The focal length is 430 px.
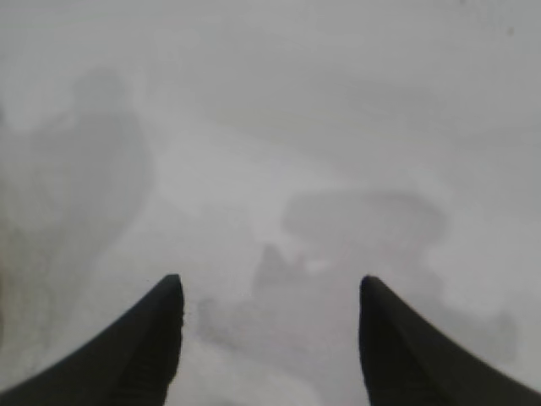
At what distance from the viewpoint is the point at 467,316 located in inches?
8.48

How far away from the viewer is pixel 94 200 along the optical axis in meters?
0.268

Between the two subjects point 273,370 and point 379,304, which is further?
point 273,370

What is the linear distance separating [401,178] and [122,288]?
170mm

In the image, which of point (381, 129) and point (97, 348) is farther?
point (381, 129)

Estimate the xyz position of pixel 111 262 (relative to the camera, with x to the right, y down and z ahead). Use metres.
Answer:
(-0.096, 0.041, 0.259)

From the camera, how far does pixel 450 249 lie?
0.222 m

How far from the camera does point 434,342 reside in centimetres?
8.6

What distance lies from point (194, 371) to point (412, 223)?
142 mm

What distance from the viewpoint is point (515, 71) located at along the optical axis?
23.2 cm

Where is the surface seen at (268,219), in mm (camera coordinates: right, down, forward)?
(-3, 14, 244)

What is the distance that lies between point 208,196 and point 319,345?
10.3 centimetres

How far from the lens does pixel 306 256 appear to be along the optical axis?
9.28 inches

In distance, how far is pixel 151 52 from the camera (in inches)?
10.92

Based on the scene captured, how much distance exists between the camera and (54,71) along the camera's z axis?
28.9 centimetres

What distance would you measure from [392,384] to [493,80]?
194mm

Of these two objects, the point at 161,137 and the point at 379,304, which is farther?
the point at 161,137

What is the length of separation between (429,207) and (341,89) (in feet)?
0.269

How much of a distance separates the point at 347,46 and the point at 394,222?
0.105 meters

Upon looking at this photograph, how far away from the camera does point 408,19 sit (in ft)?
0.813

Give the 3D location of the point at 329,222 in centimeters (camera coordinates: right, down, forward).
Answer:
(3.1, 1.6, 23.7)
